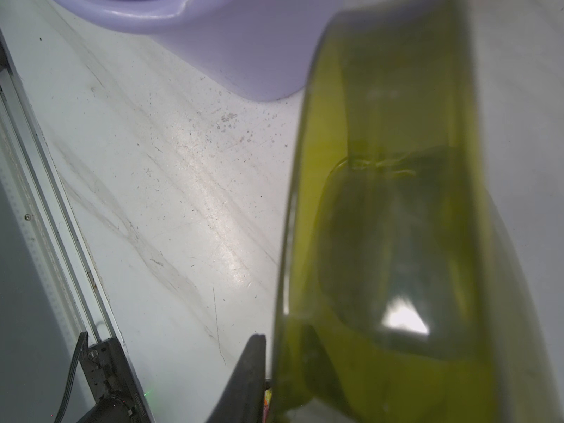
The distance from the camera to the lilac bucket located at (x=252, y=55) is 16cm.
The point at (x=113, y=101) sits 32cm from the camera.
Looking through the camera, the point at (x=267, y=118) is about 28cm away.
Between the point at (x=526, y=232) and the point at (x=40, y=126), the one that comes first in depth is the point at (x=526, y=232).
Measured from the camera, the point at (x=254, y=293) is 30cm away.
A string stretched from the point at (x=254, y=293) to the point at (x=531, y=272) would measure 30cm.
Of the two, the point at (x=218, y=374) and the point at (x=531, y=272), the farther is the point at (x=218, y=374).
